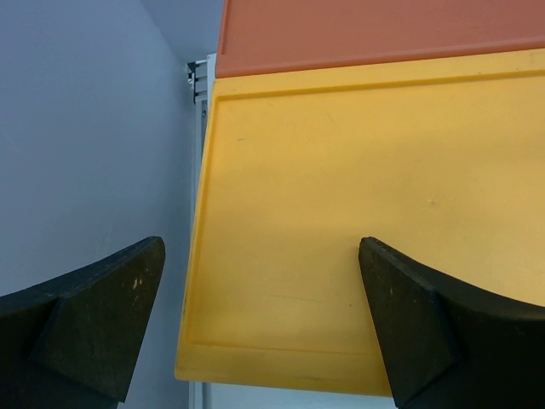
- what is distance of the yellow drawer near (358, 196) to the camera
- The yellow drawer near (358, 196) appears at a camera distance of 0.162 m.
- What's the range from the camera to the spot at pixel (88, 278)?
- From the look of it, the spot at pixel (88, 278) is 0.095 m from the camera.
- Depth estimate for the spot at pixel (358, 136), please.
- From the viewpoint of this photo, the spot at pixel (358, 136) is 0.173 m away.
